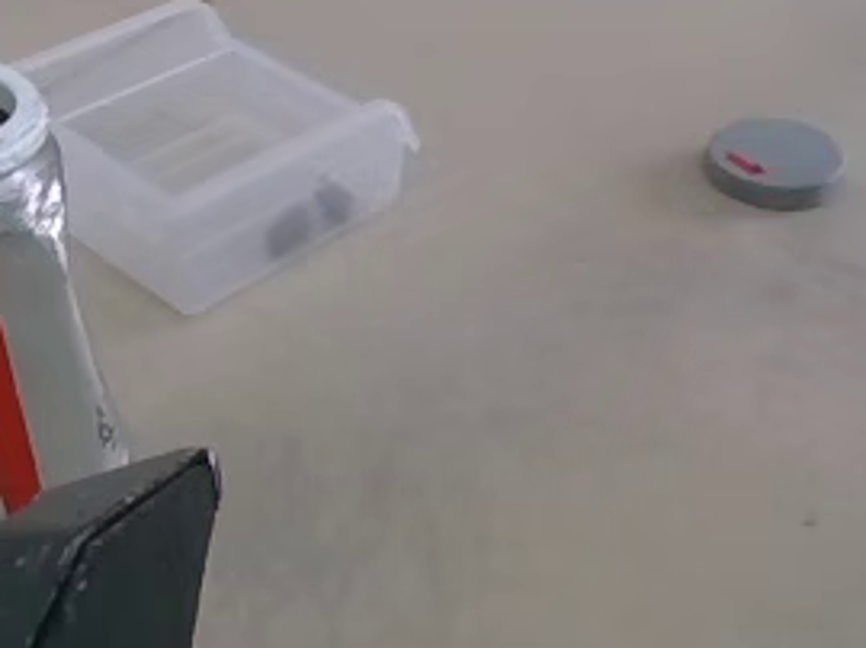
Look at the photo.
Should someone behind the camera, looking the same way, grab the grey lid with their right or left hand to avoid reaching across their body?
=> right
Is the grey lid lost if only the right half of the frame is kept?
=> no
